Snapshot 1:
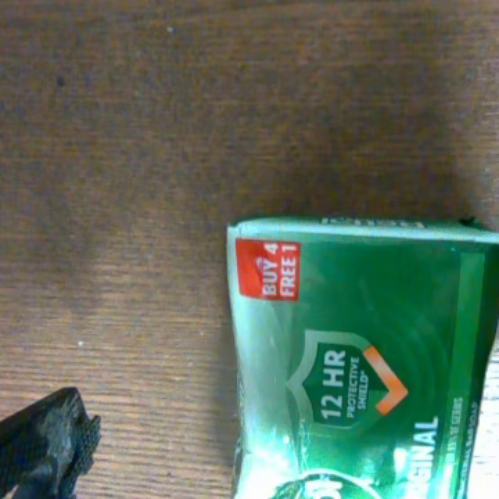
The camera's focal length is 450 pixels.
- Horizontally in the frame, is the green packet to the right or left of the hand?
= right
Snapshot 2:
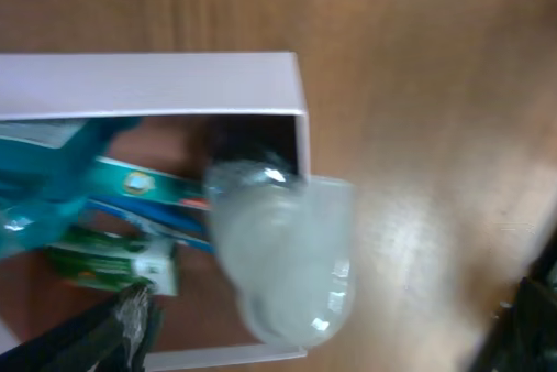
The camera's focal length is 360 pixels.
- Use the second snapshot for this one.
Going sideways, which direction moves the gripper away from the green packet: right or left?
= right
